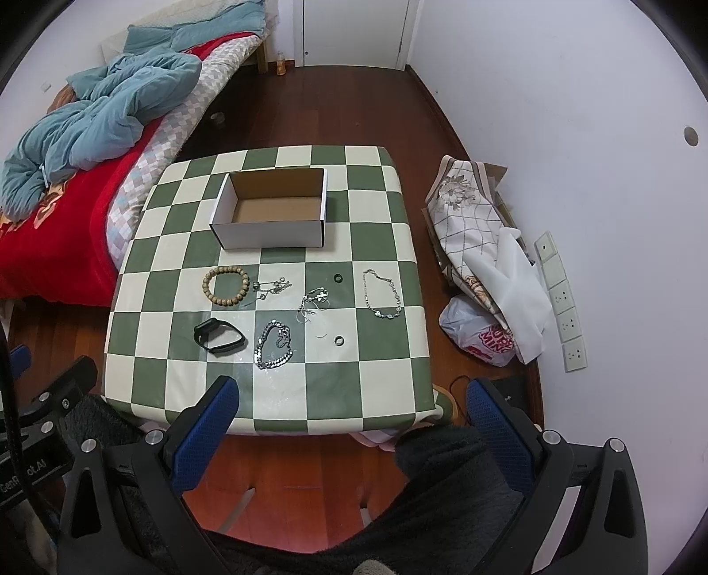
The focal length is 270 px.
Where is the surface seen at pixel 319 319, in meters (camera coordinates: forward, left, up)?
(0.403, 0.049, -0.027)

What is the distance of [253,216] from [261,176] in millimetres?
76

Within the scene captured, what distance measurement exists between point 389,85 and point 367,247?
190.3cm

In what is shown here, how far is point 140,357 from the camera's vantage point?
34.9cm

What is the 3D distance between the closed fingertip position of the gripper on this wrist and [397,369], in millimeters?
270

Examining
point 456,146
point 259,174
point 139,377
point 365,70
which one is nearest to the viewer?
point 139,377

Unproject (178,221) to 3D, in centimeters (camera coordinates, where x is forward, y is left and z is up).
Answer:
(45.2, 34.9, 15.8)

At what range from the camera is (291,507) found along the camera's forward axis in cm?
63.0

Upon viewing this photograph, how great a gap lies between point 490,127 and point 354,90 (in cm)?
107.3

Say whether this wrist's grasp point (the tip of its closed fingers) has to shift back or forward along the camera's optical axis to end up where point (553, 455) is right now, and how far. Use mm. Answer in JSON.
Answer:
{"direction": "back", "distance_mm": 77}

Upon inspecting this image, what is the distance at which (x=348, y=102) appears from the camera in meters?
1.40

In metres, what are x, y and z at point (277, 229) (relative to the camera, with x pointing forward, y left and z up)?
(0.396, 0.114, 0.109)

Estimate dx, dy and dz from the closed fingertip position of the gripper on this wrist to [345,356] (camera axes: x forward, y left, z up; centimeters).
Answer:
(25.6, 1.1, -4.4)

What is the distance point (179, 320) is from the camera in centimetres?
38.1

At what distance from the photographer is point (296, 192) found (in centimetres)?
47.6

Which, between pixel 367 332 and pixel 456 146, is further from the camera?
pixel 456 146

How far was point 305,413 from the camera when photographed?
1.148 ft

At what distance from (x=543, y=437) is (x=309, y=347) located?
1.142ft

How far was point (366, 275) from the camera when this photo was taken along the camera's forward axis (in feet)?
1.43

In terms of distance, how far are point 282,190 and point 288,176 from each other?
0.118 ft

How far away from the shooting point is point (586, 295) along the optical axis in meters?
0.56

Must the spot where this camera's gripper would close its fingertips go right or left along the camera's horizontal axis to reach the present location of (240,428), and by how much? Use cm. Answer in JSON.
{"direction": "left", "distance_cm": 16.1}

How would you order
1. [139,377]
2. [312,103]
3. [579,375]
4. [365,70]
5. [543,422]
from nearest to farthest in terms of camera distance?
[139,377] → [579,375] → [543,422] → [312,103] → [365,70]

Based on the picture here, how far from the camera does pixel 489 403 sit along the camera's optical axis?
3.38 inches

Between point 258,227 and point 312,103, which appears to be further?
point 312,103

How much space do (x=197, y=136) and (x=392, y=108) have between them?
1.21 meters

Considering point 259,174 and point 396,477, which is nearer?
point 259,174
